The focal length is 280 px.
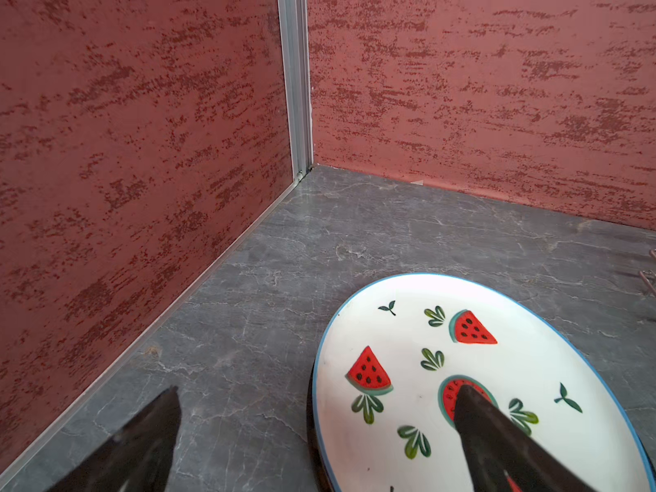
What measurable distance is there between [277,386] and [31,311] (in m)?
0.218

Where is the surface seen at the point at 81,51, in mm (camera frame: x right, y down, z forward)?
(-200, -148, 214)

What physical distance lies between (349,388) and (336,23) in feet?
1.566

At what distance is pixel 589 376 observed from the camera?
208mm

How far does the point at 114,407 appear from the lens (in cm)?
22.8

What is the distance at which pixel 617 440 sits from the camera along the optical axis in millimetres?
184

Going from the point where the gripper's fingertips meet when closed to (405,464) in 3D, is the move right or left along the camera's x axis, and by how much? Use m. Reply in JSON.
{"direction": "right", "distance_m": 0.053}

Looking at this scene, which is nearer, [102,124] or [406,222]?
[102,124]

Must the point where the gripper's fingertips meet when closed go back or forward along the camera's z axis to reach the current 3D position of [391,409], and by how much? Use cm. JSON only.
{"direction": "forward", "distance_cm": 10.6}

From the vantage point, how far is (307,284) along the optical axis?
1.071ft

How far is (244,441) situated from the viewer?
8.31 inches

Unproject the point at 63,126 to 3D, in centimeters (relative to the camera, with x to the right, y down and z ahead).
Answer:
(-21.6, -9.1, 21.5)

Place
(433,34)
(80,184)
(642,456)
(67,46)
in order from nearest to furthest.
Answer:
(642,456) → (67,46) → (80,184) → (433,34)

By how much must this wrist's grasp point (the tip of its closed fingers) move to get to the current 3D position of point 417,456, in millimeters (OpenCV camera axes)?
(62, 76, 86)

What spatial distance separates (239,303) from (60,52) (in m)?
0.248

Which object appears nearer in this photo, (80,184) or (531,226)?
(80,184)

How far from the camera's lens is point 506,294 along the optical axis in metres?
0.317

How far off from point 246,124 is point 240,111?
0.021 meters

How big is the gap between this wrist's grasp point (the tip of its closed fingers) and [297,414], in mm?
154

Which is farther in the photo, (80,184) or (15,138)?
(80,184)

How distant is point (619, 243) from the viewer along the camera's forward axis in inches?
14.78

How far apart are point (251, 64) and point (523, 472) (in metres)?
0.468

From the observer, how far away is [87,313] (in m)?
0.267

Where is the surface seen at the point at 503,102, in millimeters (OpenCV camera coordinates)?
(249, -190, 401)

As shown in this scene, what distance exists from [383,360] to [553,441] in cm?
11.6

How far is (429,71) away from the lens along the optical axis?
41.5cm

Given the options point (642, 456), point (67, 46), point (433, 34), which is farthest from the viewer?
point (433, 34)
